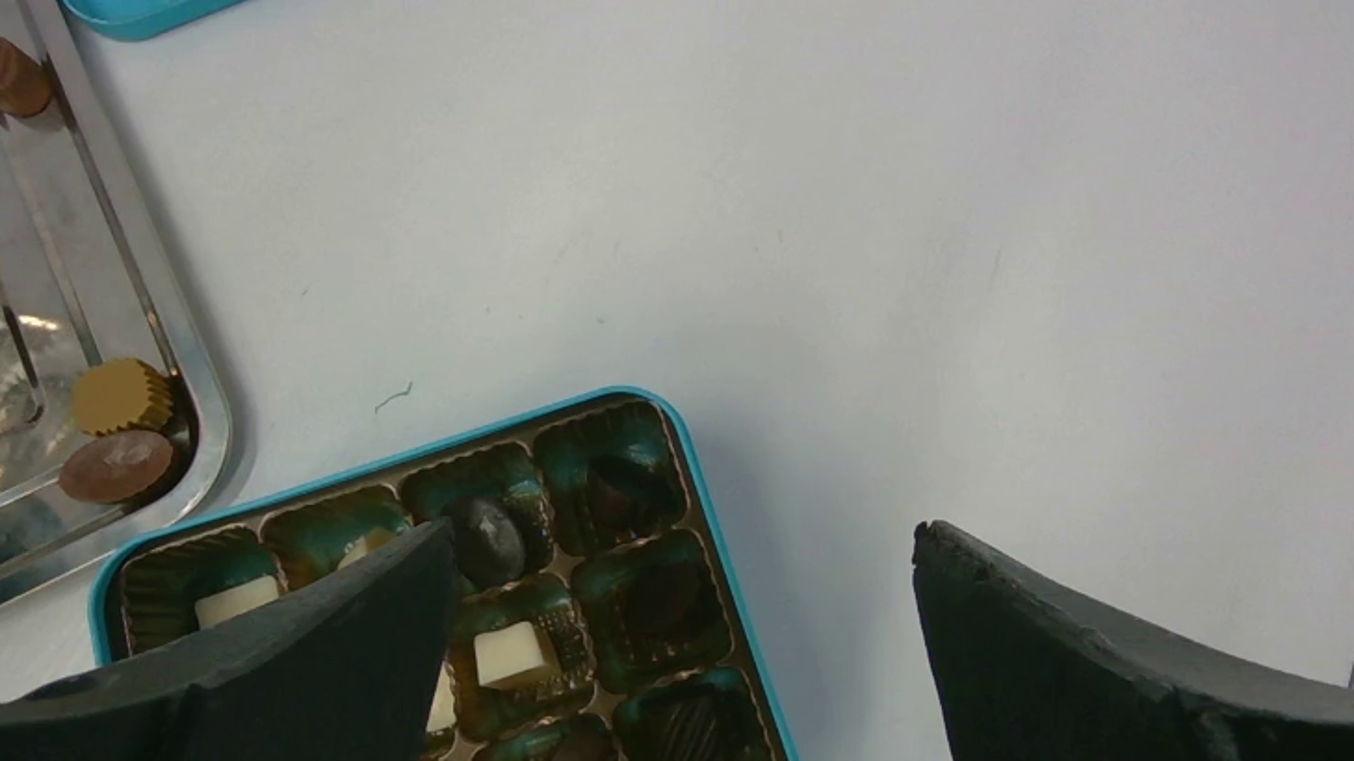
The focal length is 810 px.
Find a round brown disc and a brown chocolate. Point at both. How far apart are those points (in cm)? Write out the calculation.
Round brown disc: at (123, 466), depth: about 28.2 cm
Brown chocolate: at (8, 77), depth: about 31.8 cm
Gap in the image plane: about 17.0 cm
Depth gap = 31.8 - 28.2 = 3.6 cm
Distance = sqrt(gap in the image plane^2 + depth gap^2) = sqrt(17.0^2 + 3.6^2) = 17.4 cm
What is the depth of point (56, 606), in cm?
28.7
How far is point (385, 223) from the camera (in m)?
0.323
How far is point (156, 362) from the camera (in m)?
0.306
